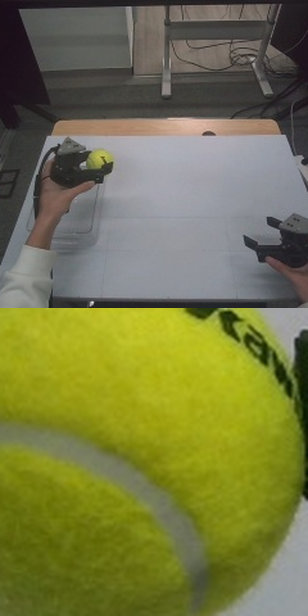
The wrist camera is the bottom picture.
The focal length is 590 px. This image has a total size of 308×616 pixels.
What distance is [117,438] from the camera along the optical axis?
0.208ft

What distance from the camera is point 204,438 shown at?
6.7 centimetres

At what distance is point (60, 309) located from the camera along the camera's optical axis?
0.065 m

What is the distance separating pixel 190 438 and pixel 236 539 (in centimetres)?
1.5

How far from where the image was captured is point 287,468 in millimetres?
79

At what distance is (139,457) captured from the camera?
0.064 metres

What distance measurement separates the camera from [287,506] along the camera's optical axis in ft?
0.267

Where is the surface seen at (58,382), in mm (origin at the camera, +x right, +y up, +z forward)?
(-10, 9, 63)

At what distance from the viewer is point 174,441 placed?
0.065 m

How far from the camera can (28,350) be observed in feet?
0.209

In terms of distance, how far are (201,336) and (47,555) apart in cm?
3.1

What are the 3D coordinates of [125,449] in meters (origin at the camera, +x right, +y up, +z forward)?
(-0.003, 0.001, 0.064)

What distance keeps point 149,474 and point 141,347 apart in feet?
0.046

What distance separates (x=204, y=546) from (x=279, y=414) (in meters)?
0.019

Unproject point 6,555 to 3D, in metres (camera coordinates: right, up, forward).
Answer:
(-0.018, -0.011, 0.070)

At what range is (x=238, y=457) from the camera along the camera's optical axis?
7.0 cm

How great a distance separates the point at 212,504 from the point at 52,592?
23 mm
